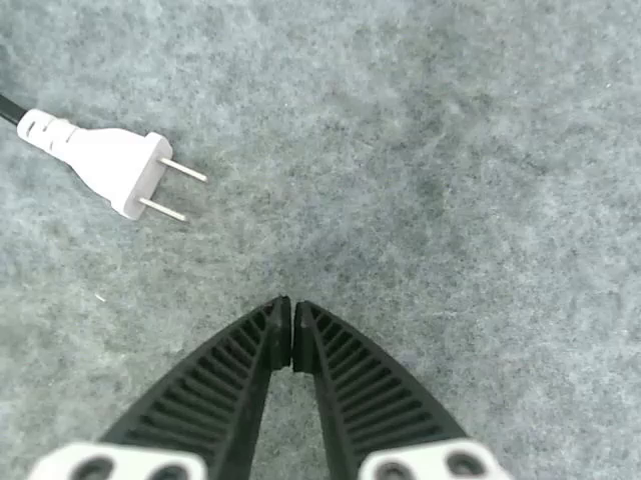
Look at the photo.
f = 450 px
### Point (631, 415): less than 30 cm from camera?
yep

